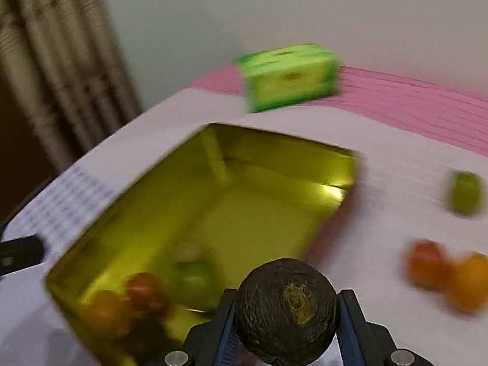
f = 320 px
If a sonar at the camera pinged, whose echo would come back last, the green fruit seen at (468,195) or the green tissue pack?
The green tissue pack
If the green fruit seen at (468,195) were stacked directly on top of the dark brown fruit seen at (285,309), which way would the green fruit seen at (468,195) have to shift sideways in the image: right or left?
Left
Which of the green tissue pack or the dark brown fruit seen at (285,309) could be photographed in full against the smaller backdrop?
The dark brown fruit
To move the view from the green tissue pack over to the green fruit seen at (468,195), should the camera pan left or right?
Right
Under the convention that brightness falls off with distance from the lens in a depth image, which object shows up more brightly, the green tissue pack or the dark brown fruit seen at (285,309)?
The dark brown fruit
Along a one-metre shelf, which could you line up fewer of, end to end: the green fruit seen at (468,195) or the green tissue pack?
The green tissue pack
